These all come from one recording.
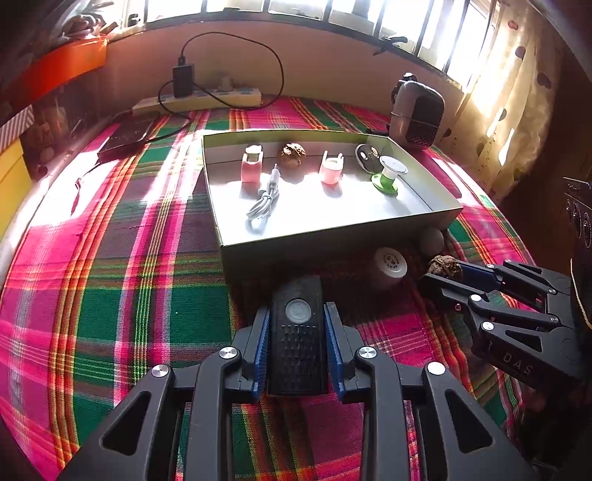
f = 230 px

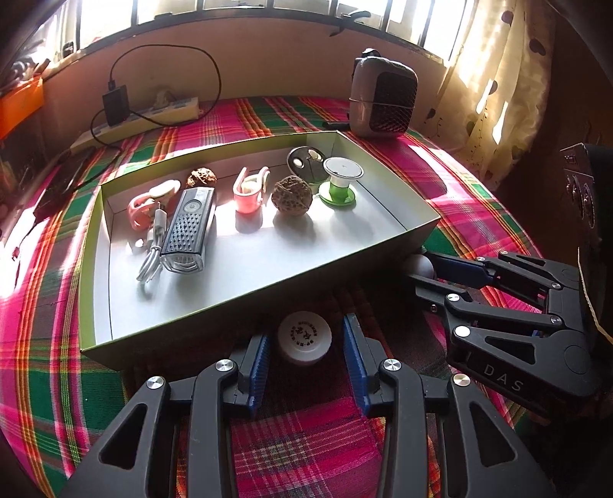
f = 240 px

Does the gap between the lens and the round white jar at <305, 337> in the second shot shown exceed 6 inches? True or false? False.
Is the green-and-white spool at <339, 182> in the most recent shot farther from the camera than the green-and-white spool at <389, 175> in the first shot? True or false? False.
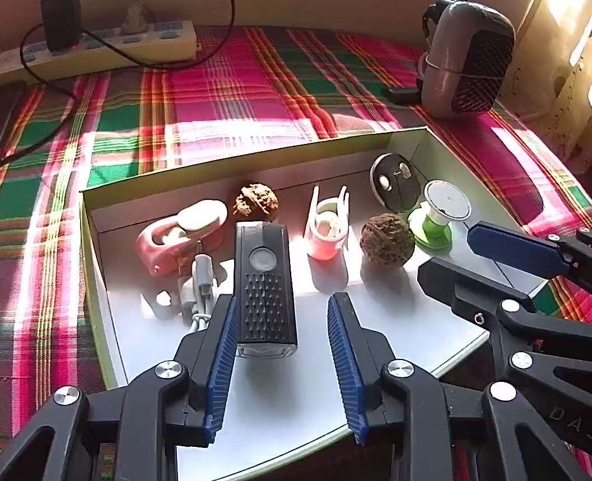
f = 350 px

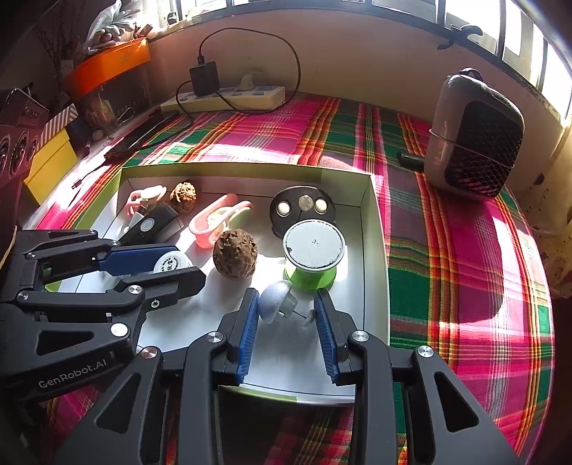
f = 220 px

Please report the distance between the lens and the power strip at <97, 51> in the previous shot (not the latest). 10.8 inches.
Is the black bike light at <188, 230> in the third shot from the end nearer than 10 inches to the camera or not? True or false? True.
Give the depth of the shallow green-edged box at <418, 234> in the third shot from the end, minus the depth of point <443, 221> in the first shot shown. -1.6 inches.
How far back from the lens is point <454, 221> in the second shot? 8.7 inches.
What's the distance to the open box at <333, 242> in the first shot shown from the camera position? 5.7 inches.
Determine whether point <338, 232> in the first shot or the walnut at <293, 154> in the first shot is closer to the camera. Point <338, 232> in the first shot.
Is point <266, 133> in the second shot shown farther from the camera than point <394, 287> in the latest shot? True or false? True.
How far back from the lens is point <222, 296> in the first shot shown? 5.2 inches.
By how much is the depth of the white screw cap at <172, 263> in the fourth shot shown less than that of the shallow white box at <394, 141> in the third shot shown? 4.3 inches.
